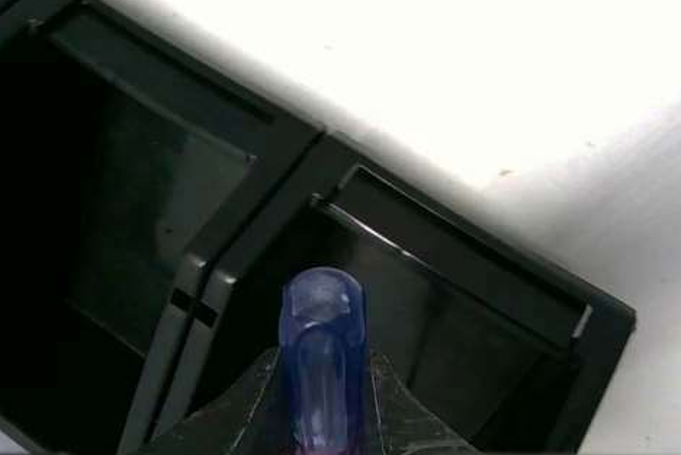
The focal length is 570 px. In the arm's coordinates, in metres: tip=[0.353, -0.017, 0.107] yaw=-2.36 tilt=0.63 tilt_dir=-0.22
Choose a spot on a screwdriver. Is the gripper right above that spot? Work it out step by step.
Screwdriver: pixel (323, 324)
Spot straight below the gripper: (327, 364)
Error right in the picture ≈ 0.006 m
Error up in the picture ≈ 0.017 m
Picture right, in the arm's axes = (cos(yaw), sin(yaw)) = (cos(-2.36), sin(-2.36)) = (-0.710, -0.704)
Picture up, in the arm's axes = (-sin(yaw), cos(yaw)) = (0.704, -0.710)
Move = error right × picture right + error up × picture up = 0.006 × (-0.710, -0.704) + 0.017 × (0.704, -0.710) = (0.008, -0.016) m
Goal = tip + move = (0.353, -0.017) + (0.008, -0.016) = (0.361, -0.033) m
Distance to move = √(0.008² + (-0.016)²) = 0.018 m
Lined up (within 0.02 m)? 0.018 < 0.02, so yes
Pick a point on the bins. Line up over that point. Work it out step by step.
Bins: pixel (206, 281)
Spot straight below the gripper: (327, 364)
Error right in the picture ≈ -0.048 m
Error up in the picture ≈ 0.011 m
Picture right, in the arm's axes = (cos(yaw), sin(yaw)) = (cos(-2.36), sin(-2.36)) = (-0.710, -0.704)
Picture up, in the arm's axes = (-sin(yaw), cos(yaw)) = (0.704, -0.710)
Move = error right × picture right + error up × picture up = -0.048 × (-0.710, -0.704) + 0.011 × (0.704, -0.710) = (0.042, 0.026) m
Goal = tip + move = (0.353, -0.017) + (0.042, 0.026) = (0.395, 0.009) m
Distance to move = √(0.042² + 0.026²) = 0.049 m
Lined up before the move (within 0.02 m)? 0.049 ≥ 0.02, so no
